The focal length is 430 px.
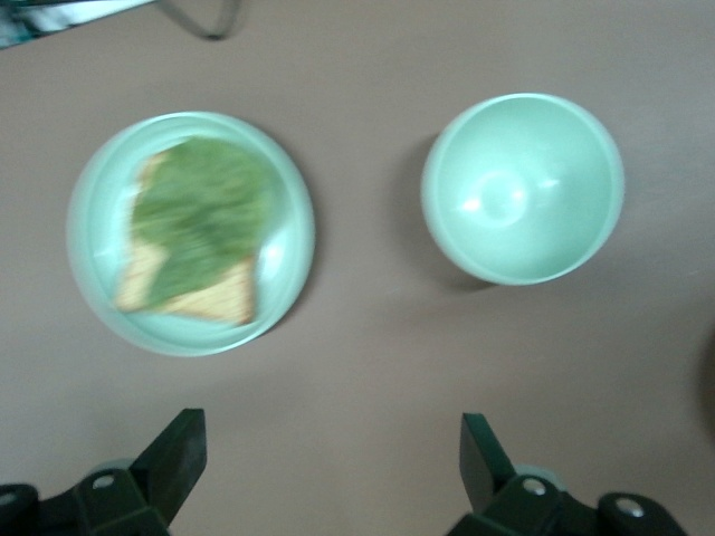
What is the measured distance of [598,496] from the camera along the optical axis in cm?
36.9

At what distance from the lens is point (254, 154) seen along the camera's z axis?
0.346 meters

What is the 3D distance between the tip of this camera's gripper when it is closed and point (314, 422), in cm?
22.8

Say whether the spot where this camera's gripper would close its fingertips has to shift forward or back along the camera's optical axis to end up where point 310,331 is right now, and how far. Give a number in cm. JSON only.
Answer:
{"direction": "forward", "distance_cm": 21.0}

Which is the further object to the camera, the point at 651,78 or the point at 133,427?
the point at 133,427

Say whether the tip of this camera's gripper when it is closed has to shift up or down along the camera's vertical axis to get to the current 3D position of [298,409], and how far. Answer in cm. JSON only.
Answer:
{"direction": "down", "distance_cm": 5.8}

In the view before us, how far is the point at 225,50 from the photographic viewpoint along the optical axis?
1.188 ft

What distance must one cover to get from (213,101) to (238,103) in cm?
2.1

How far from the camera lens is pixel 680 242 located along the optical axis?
0.350 metres

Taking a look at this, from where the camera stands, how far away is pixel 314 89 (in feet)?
1.180

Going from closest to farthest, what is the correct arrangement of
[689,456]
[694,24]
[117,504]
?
[117,504], [694,24], [689,456]

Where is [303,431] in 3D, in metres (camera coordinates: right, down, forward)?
(-0.051, 0.140, 0.380)

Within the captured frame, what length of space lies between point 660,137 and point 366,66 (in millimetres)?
245

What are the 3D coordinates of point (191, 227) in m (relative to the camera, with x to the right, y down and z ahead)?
(-0.135, -0.036, 0.344)

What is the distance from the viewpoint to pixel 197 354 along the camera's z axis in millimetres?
356

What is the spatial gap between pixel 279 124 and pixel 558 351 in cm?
30.2

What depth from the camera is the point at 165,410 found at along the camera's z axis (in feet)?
1.271

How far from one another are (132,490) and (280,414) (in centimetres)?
28.5

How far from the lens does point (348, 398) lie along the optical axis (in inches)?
14.81

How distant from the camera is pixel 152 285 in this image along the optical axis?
350 millimetres

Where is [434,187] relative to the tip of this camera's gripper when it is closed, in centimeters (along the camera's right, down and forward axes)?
(6.5, -12.6, 15.8)

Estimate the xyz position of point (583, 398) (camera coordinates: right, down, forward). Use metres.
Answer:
(0.189, 0.106, 0.364)

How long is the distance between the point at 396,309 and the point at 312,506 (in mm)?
192

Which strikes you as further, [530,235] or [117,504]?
[530,235]

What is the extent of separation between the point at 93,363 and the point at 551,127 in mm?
432

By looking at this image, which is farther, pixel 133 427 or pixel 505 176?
pixel 133 427

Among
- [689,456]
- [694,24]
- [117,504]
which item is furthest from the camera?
[689,456]
